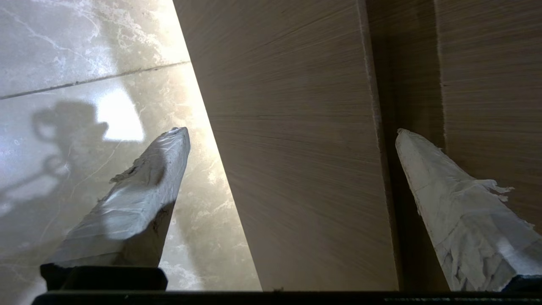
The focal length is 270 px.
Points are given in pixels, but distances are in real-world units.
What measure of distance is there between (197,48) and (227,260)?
0.470 meters

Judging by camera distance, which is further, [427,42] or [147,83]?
[147,83]

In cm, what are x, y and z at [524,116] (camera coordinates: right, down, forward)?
(8.6, -1.3, 9.1)

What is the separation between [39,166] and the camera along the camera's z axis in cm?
42.4

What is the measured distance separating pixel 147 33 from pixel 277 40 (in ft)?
1.360

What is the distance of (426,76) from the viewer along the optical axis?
0.104m

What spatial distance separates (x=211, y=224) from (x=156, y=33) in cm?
38.3

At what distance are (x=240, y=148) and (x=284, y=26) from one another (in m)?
0.136

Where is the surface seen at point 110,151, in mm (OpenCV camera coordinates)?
(-275, -4, 472)

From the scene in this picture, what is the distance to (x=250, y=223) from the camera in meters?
0.325

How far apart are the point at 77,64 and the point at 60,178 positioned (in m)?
0.186

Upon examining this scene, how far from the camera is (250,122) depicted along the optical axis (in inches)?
9.09

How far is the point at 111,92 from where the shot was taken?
464mm

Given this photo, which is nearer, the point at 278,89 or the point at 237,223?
the point at 278,89

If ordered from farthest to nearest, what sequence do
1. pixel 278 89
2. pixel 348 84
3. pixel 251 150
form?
pixel 251 150 → pixel 278 89 → pixel 348 84

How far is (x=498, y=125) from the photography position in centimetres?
9.6

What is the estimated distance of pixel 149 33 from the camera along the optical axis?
19.09 inches

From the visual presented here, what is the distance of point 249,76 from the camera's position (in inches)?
8.14

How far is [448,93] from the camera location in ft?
0.334

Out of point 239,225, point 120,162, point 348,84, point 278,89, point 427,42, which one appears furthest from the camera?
point 239,225

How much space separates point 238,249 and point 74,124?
39.7 centimetres

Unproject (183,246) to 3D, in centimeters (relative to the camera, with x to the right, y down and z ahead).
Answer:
(-17.5, 18.5, 55.0)

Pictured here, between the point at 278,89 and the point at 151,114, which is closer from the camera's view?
the point at 278,89
